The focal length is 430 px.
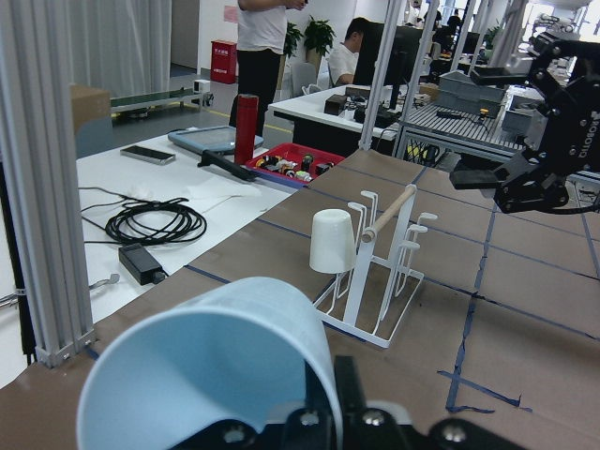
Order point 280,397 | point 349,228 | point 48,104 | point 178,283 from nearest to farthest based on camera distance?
point 280,397
point 48,104
point 349,228
point 178,283

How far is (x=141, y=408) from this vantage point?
15.7cm

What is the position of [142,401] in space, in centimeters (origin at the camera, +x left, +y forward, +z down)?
(5.8, 15.7, 6.3)

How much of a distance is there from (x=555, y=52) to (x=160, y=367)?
337 mm

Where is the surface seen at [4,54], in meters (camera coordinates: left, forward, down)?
(0.255, 0.369, -0.147)

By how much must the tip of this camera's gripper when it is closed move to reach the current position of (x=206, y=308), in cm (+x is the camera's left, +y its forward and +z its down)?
(4.1, -2.9, -3.3)

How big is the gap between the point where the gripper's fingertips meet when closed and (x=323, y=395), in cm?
3.4

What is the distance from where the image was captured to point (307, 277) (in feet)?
2.600

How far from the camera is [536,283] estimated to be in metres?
0.886

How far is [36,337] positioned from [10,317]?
24.8cm

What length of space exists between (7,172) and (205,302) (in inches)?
15.33

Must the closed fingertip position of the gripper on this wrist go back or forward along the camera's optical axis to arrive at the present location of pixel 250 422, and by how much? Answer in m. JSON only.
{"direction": "forward", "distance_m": 0.025}

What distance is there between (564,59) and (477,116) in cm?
212.9

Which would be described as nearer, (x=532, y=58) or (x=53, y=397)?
(x=532, y=58)

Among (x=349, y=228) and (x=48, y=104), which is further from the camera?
(x=349, y=228)

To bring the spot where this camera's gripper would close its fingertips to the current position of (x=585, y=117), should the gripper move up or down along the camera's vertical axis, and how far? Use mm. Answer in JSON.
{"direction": "up", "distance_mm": 145}

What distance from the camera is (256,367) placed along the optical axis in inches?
7.98

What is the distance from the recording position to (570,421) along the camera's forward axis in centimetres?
57.7

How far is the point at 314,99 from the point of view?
2.504 metres

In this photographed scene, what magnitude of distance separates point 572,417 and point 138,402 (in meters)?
0.631

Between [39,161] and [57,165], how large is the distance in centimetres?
2.1

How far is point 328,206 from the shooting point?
1080 mm

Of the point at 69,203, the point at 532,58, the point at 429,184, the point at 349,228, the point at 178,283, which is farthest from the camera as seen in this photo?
the point at 429,184

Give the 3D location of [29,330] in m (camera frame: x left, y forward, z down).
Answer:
(0.327, 0.520, 0.124)

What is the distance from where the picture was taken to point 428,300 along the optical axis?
781mm

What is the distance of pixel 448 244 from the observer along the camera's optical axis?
987 mm

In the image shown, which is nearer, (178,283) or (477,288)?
(178,283)
